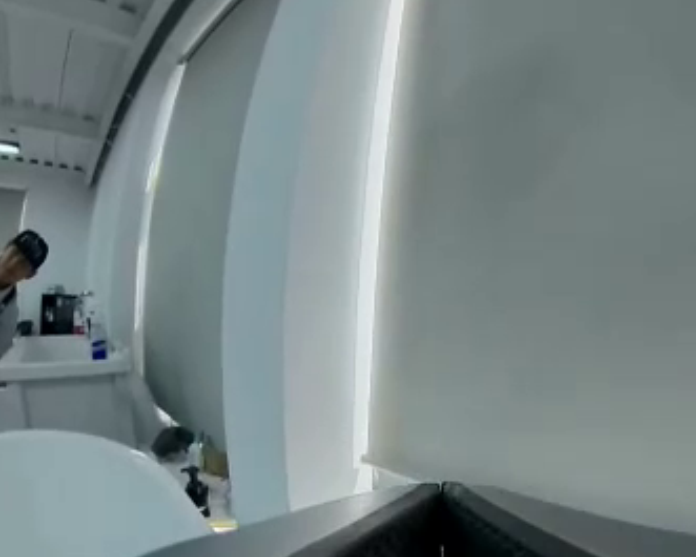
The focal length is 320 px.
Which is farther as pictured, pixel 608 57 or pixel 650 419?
pixel 608 57

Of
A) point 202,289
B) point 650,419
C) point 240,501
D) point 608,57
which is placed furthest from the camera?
point 202,289

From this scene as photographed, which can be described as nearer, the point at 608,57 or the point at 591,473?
the point at 591,473

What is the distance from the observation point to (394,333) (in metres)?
0.540

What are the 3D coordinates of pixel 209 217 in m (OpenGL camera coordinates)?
(-0.574, 0.256, -1.349)

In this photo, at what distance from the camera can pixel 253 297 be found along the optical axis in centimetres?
53.6

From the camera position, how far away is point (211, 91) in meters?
1.585

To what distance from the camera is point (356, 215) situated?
1.832 feet

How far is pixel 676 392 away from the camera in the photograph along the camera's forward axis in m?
0.241

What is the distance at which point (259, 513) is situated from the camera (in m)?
0.493

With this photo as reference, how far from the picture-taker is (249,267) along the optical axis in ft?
1.818

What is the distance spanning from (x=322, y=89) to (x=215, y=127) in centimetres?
114.0

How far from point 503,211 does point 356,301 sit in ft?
0.927

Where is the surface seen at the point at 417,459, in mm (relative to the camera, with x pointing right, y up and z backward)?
(104, -305, -471)

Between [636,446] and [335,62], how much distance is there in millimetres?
772

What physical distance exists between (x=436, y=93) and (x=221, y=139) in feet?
3.580

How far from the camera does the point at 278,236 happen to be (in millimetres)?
511

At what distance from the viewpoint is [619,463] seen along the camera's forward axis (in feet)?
0.880

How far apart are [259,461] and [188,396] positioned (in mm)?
1172

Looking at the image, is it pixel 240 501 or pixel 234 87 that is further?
pixel 234 87

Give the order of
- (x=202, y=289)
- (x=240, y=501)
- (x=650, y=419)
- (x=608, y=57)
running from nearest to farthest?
1. (x=650, y=419)
2. (x=608, y=57)
3. (x=240, y=501)
4. (x=202, y=289)

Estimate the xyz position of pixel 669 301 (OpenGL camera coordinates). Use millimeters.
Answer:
(397, -12, -267)

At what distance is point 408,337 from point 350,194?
0.262 meters
